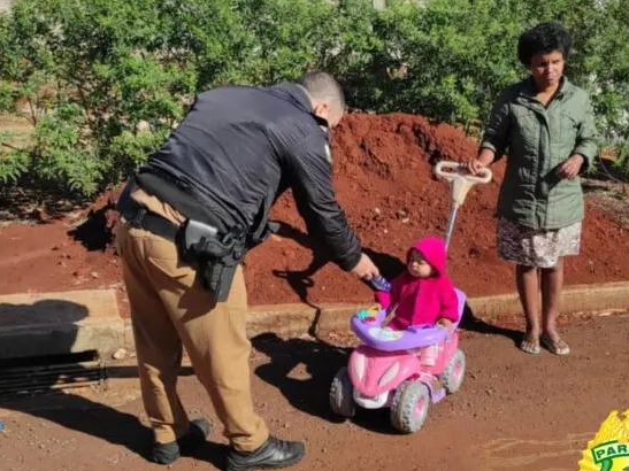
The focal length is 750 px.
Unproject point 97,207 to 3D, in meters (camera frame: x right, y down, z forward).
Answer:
(-1.83, -0.24, 6.46)

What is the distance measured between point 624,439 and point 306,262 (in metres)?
2.67

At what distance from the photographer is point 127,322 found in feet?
15.5

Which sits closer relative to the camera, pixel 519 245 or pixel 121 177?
pixel 519 245

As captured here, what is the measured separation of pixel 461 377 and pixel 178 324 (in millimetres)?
1760

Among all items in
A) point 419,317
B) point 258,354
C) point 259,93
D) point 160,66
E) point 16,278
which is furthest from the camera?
point 160,66

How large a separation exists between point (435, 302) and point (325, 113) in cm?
117

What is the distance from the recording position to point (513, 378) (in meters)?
4.33

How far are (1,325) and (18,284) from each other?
0.86 m

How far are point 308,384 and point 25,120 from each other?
411 centimetres

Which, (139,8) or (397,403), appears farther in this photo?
(139,8)

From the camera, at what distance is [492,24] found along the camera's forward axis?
736 centimetres

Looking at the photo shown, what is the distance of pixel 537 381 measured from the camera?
4.29 m

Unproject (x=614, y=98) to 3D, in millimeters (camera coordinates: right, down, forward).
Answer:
(3143, -1440, 7708)

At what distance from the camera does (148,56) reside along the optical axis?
675 centimetres

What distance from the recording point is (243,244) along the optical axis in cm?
322

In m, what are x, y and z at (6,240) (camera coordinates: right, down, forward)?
(-2.54, 0.04, 6.36)

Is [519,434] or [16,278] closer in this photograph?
[519,434]

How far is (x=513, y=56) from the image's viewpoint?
24.5 feet

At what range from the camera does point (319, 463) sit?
359cm

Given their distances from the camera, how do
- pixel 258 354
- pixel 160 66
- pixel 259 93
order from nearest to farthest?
1. pixel 259 93
2. pixel 258 354
3. pixel 160 66

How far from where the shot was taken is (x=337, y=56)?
24.8ft

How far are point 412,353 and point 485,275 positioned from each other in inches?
75.9
